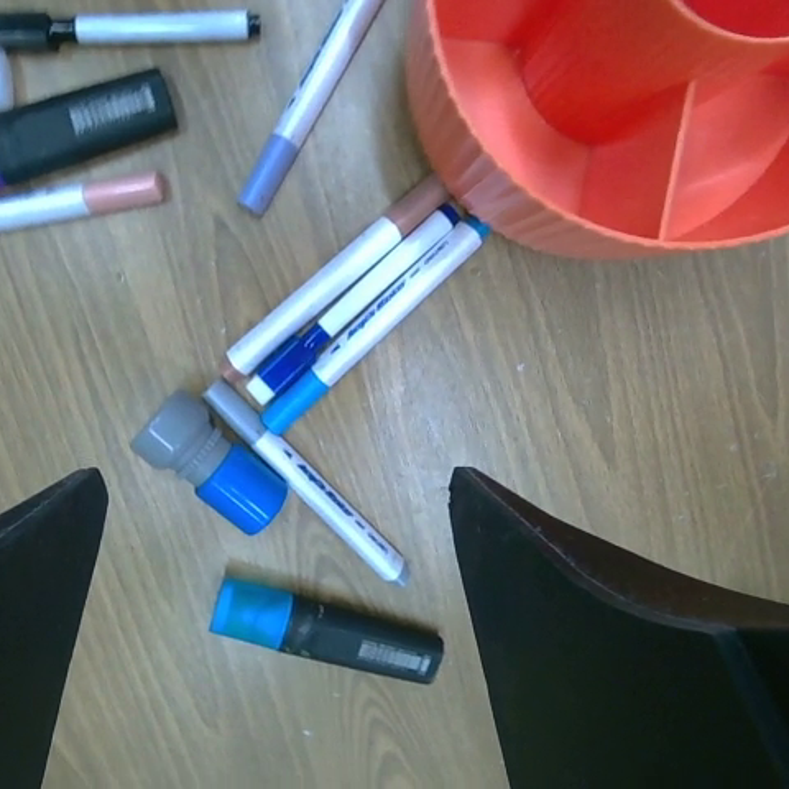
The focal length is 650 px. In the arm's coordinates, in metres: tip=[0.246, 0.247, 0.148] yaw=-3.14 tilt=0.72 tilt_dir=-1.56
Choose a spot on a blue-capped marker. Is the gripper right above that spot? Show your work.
Blue-capped marker: at (429, 272)
Spot straight below the gripper: (287, 400)
Offset right in the picture ≈ 0.059 m
Offset up in the picture ≈ 0.052 m
Picture right, in the arm's axes = (cos(yaw), sin(yaw)) = (cos(-3.14), sin(-3.14)) = (-1.000, -0.002)
Picture up, in the arm's axes = (-sin(yaw), cos(yaw)) = (0.002, -1.000)
Move = offset right × picture right + offset up × picture up = 0.059 × (-1.000, -0.002) + 0.052 × (0.002, -1.000) = (-0.059, -0.052) m
Target = tip + move = (0.246, 0.247) + (-0.059, -0.052) = (0.187, 0.195) m
Distance to move = √((-0.059)² + (-0.052)²) = 0.079 m
Lined up (within 0.02 m)? 0.079 ≥ 0.02, so no
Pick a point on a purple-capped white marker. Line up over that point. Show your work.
Purple-capped white marker: at (316, 94)
Spot straight below the gripper: (287, 400)
Offset right in the picture ≈ 0.013 m
Offset up in the picture ≈ 0.121 m
Picture right, in the arm's axes = (cos(yaw), sin(yaw)) = (cos(-3.14), sin(-3.14)) = (-1.000, -0.002)
Picture up, in the arm's axes = (-sin(yaw), cos(yaw)) = (0.002, -1.000)
Move = offset right × picture right + offset up × picture up = 0.013 × (-1.000, -0.002) + 0.121 × (0.002, -1.000) = (-0.013, -0.121) m
Target = tip + move = (0.246, 0.247) + (-0.013, -0.121) = (0.233, 0.126) m
Distance to move = √((-0.013)² + (-0.121)²) = 0.122 m
Already lined up (within 0.02 m)? 0.122 ≥ 0.02, so no
